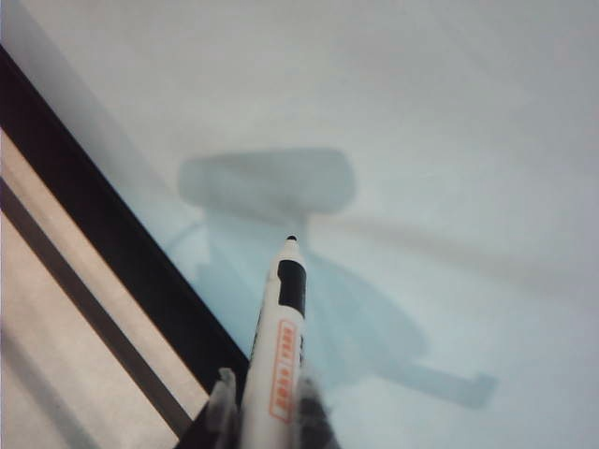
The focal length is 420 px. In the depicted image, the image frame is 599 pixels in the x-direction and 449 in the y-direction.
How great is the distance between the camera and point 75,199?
0.317 meters

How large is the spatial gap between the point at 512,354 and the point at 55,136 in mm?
342

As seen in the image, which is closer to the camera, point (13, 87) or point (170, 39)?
point (170, 39)

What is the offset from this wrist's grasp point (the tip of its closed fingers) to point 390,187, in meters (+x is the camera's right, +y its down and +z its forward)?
(0.040, -0.050, 0.058)

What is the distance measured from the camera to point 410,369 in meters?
0.196

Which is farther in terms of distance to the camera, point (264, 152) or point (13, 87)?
point (13, 87)

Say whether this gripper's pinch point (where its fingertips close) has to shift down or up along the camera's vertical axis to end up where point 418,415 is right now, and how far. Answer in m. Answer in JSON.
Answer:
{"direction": "down", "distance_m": 0.057}

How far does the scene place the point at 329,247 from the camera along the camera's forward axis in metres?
0.192

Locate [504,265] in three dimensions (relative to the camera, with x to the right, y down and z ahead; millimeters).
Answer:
(65, 14, 139)

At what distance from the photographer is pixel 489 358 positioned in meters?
0.162

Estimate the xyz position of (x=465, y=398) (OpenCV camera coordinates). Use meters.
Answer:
(0.068, 0.075, 0.182)

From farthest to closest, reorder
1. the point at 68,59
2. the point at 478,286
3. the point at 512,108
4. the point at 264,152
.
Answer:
the point at 68,59 > the point at 264,152 > the point at 478,286 > the point at 512,108

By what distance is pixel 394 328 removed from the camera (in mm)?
190

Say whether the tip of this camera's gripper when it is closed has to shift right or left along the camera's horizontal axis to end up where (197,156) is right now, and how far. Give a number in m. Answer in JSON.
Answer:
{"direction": "left", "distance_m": 0.049}

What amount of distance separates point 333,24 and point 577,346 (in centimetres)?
12.9

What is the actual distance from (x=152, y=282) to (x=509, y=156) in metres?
0.264

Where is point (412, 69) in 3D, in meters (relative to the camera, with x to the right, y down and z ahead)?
(0.032, -0.046, 0.128)

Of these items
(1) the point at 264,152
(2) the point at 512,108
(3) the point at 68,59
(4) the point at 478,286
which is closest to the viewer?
(2) the point at 512,108

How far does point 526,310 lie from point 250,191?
0.131 meters

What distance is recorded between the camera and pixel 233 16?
0.546 ft

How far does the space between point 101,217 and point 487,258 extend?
277mm

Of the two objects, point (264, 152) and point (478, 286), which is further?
point (264, 152)

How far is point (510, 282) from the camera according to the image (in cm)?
14.1

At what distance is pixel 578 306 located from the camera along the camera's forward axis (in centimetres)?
12.9

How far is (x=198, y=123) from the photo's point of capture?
8.42 inches

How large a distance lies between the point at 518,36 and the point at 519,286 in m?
0.077

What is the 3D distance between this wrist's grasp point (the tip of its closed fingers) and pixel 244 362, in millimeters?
236
